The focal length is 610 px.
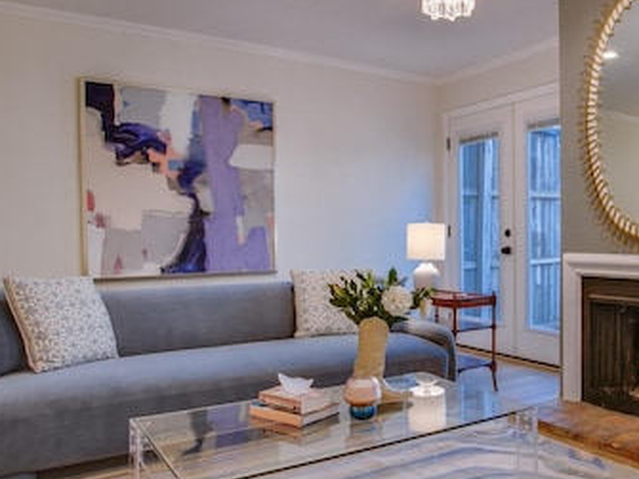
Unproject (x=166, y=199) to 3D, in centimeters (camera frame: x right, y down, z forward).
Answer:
(-96, -26, 425)

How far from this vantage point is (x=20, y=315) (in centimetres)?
312

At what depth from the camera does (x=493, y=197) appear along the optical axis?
485cm

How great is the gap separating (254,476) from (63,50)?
129 inches

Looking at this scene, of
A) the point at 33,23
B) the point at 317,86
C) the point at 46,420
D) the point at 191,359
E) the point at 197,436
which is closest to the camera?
the point at 197,436

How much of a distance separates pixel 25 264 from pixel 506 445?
2959mm

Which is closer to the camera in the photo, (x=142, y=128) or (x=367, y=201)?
(x=142, y=128)

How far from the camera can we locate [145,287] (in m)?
4.19

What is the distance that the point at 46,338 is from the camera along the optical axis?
307cm

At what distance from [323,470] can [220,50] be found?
9.93ft

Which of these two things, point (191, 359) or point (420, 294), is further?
point (191, 359)

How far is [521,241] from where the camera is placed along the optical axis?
14.8 ft

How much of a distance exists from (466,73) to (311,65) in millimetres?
1297

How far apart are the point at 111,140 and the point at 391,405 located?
2.73 metres

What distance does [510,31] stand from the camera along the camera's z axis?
3934 millimetres

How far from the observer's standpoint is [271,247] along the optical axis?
458 centimetres

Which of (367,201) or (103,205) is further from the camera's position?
(367,201)

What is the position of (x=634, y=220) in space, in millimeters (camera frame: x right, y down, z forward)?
(1558, -94, 2796)

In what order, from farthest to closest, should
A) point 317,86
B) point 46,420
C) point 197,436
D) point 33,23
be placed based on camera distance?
point 317,86 → point 33,23 → point 46,420 → point 197,436

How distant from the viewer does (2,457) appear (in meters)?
2.56

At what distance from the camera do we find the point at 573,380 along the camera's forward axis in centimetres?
315

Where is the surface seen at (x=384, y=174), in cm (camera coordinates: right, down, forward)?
(56, -54, 510)

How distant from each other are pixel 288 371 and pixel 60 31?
102 inches
